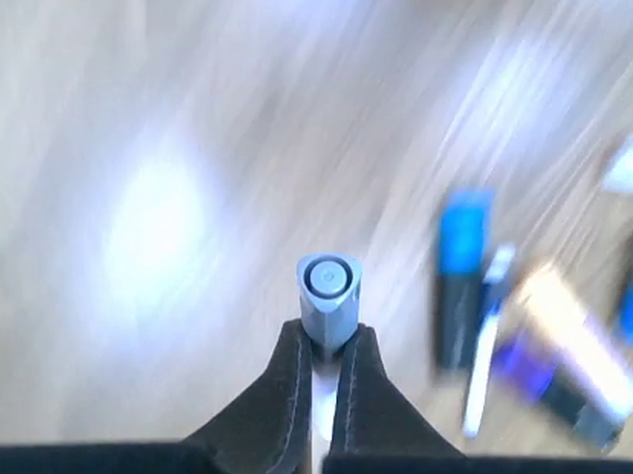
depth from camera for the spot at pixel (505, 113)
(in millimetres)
331 mm
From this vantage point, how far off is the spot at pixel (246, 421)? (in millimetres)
86 mm
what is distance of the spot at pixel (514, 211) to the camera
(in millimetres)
343 mm
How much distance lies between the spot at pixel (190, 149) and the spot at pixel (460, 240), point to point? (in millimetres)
153 mm
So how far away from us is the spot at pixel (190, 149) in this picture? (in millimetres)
320 mm
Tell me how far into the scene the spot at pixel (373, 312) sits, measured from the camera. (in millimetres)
348 mm
